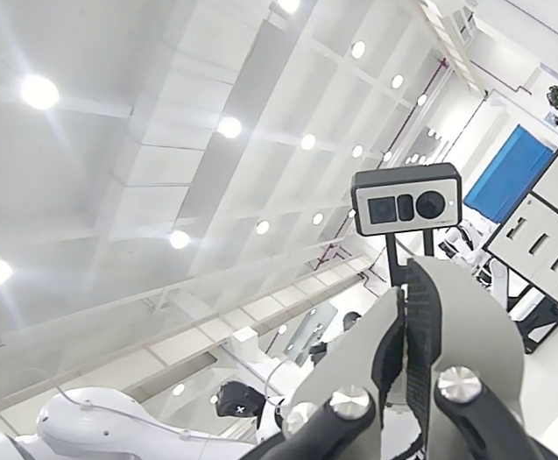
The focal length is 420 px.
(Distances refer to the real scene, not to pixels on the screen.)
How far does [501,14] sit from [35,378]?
7.391m

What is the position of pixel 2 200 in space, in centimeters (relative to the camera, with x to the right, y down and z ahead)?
(-223.8, -23.7, 397.3)

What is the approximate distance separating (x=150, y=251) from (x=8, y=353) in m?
1.769

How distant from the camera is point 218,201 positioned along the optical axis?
218.96 inches

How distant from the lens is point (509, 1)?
5322 mm

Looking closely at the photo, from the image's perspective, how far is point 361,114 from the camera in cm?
672.4

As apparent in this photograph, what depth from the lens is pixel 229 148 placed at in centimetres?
528.8

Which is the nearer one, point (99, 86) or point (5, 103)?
point (5, 103)

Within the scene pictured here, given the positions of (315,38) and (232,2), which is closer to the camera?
(232,2)

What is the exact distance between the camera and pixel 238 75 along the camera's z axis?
4.822 meters

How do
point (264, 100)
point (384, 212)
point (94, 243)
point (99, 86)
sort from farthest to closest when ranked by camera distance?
point (264, 100) → point (94, 243) → point (99, 86) → point (384, 212)

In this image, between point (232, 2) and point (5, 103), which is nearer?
point (5, 103)

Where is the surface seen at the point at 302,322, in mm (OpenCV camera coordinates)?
(445, 1587, 7302)

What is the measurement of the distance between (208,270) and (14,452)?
19.293 feet

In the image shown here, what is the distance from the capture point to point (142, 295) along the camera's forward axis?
534.2 centimetres

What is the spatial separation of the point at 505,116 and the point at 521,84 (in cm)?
54.1

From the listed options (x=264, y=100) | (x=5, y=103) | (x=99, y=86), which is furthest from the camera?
(x=264, y=100)

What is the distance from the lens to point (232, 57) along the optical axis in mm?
4514

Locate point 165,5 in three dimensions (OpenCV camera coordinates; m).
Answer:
(-0.913, -1.871, 3.972)

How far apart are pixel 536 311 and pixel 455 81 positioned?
5017 millimetres

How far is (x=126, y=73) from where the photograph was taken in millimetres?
4083

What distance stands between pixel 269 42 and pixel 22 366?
4435mm

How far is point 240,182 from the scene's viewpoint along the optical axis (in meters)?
5.744
